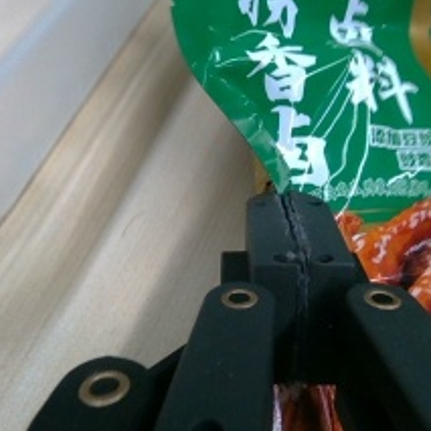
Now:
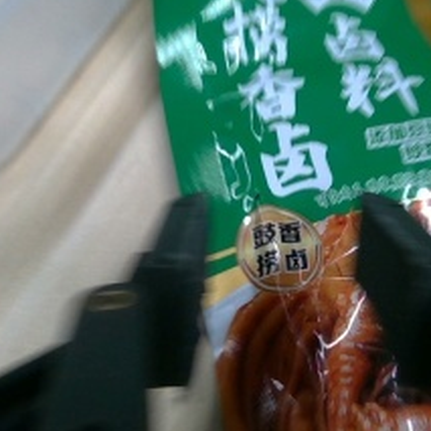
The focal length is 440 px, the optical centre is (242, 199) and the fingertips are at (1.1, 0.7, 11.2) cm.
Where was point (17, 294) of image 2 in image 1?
[19, 370]
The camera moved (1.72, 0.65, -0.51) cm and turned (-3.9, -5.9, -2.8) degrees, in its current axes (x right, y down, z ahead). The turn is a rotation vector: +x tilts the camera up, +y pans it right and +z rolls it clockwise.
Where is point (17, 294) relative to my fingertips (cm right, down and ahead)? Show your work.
Match in image 1: (19, 370)
Lens distortion: small
With the camera's turn undone = (19, 370) rotated by (3.9, 5.9, 2.8) degrees = (71, 320)
Disparity in x = 71 - 17 = 54 px
Pixels from centre = 71 - 242 = -171 px
Depth = (focal length × move right - pixels from centre × move ahead) / disparity = (440 × 1.72 - (-171) × (-0.51)) / 54 = (756.8 - 87.21) / 54 = 669.59 / 54 = 12.4 cm
Right of the camera = (x - centre x) × depth / focal length = (17 - 242) × 12.4 / 440 = -6.3 cm
Down from the camera = (y - centre y) × depth / focal length = (294 - 199) × 12.4 / 440 = 2.7 cm
Offset = (right, down, depth) - fingertips = (-6.3, 2.7, 12.4) - (1.1, 0.7, 11.2) = (-7.4, 2.0, 1.2) cm
Is that point where the fingertips would close? no
